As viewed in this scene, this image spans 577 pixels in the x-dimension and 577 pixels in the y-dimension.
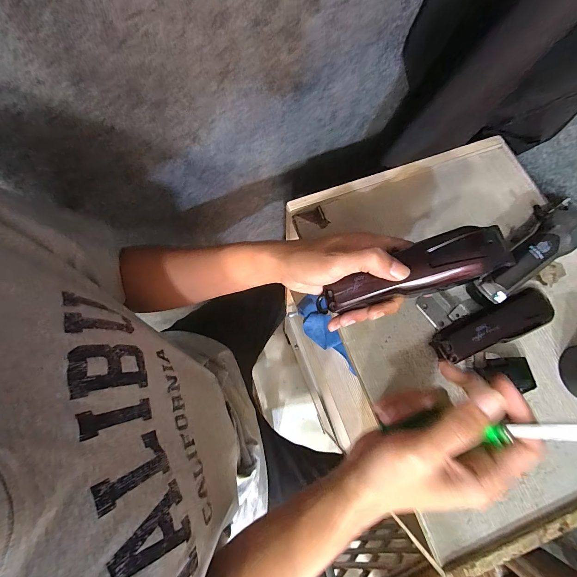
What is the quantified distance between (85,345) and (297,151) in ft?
1.251

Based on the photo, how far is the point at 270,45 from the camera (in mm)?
308

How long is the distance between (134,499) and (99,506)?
0.027 m

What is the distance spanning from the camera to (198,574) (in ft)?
0.820

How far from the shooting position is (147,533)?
0.687 ft

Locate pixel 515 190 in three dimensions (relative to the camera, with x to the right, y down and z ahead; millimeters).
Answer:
(285, -123, 386)

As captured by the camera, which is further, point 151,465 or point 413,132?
point 413,132

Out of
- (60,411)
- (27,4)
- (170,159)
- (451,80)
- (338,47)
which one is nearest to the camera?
(60,411)

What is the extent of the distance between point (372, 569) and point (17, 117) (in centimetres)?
105.1

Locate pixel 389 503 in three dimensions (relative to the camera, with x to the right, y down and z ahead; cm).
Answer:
(7.6, 16.0, 22.9)

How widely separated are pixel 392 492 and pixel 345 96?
17.40 inches

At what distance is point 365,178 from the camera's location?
0.377m

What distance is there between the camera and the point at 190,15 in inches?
10.24

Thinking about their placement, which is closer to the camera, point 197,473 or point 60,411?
point 60,411

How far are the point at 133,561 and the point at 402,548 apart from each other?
0.841 meters

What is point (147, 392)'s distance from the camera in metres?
0.280

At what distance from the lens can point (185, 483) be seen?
0.897ft

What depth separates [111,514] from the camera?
19.4 centimetres

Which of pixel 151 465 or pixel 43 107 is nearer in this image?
pixel 151 465

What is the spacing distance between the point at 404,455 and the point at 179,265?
30.4 centimetres

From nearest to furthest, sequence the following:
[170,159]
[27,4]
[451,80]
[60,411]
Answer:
[60,411]
[27,4]
[451,80]
[170,159]

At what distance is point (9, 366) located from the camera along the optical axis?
18.8cm

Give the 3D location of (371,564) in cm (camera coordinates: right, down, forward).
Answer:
(20.6, 68.0, 75.6)
